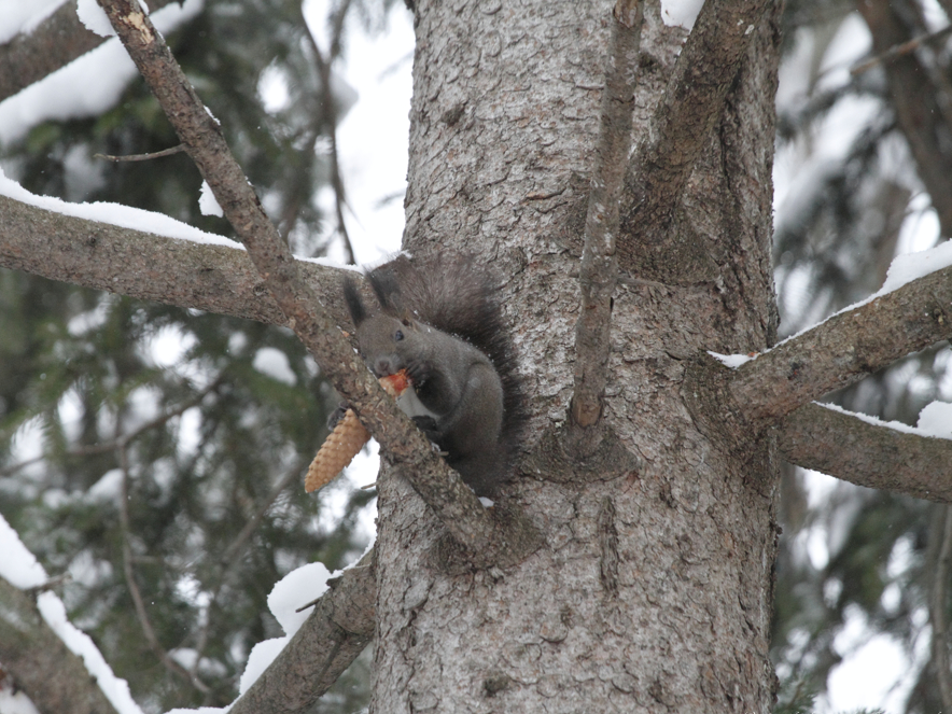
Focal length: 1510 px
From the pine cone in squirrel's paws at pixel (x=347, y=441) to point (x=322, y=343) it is 20.1 centimeters.
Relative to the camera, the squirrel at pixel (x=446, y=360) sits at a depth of 130.0 centimeters.
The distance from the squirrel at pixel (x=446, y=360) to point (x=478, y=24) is 28.7 centimeters.
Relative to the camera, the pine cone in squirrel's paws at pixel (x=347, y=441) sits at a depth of 111.4 centimeters.
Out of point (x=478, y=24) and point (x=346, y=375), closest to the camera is point (x=346, y=375).
